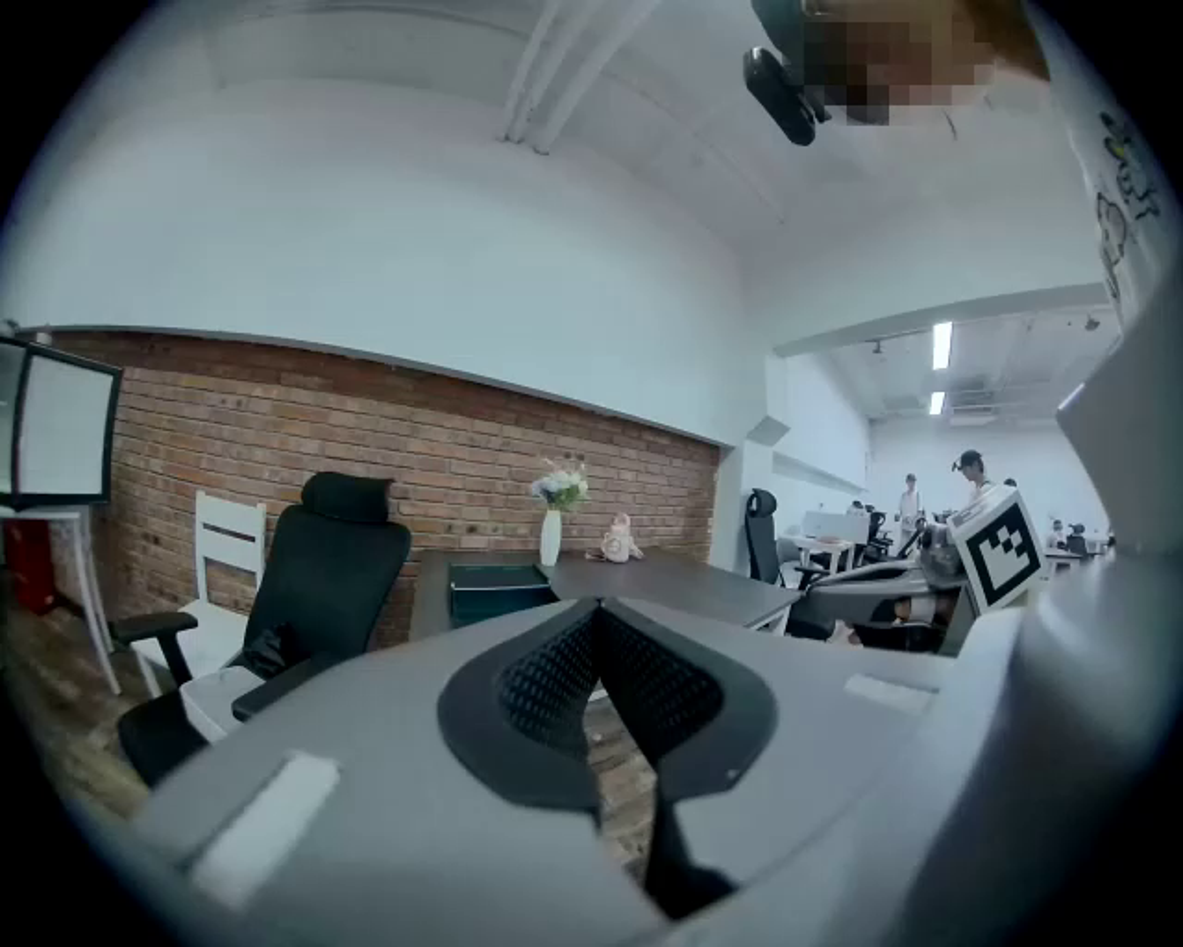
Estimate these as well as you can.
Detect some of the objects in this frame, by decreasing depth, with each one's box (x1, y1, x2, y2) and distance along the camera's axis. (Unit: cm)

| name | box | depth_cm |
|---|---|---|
| white desk | [787, 536, 854, 573] | 200.7 |
| black office chair | [745, 488, 826, 590] | 147.4 |
| pink plush toy | [601, 512, 643, 562] | 113.7 |
| white flower vase | [540, 510, 562, 566] | 102.3 |
| dark green tray | [449, 564, 558, 629] | 57.6 |

